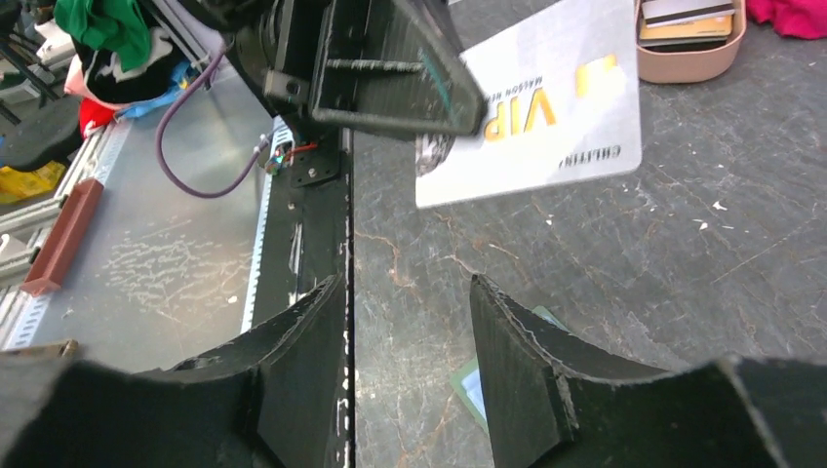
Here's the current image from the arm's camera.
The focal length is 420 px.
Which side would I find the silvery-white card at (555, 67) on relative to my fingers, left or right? It's right for the silvery-white card at (555, 67).
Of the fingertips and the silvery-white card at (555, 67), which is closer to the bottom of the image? The fingertips are nearer the bottom of the image than the silvery-white card at (555, 67).
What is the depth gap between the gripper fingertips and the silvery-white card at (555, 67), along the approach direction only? Roughly 3.4 centimetres.
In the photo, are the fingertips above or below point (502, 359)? In the photo, the fingertips are above point (502, 359).
